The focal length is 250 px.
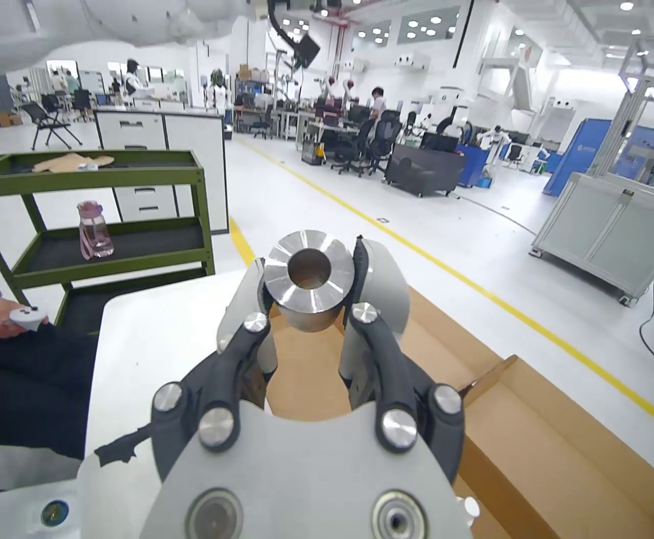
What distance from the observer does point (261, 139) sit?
5.78 metres

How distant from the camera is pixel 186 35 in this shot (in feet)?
1.19

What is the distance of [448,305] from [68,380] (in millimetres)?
1683

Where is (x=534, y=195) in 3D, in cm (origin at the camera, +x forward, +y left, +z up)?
(413.6, -385.6, 115.0)

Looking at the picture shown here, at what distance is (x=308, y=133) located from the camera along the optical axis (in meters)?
4.19

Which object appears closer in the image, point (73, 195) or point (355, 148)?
point (73, 195)

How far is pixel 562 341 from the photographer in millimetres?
1327

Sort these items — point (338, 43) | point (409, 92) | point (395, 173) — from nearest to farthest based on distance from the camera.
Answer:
point (395, 173), point (409, 92), point (338, 43)

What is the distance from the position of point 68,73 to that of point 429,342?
6.63m

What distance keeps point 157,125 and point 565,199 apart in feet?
9.98

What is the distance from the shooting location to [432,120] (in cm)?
309.4

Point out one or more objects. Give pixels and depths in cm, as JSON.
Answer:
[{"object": "metal sleeve", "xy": [311, 305], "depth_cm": 10.2}]

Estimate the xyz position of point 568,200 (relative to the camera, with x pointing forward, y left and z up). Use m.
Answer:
(1.837, -2.030, 0.481)

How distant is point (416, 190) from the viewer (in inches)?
131.42

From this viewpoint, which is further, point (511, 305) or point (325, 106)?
point (325, 106)

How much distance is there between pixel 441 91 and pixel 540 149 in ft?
13.79

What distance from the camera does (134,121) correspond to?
136.9 centimetres

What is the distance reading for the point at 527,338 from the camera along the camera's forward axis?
4.339 feet
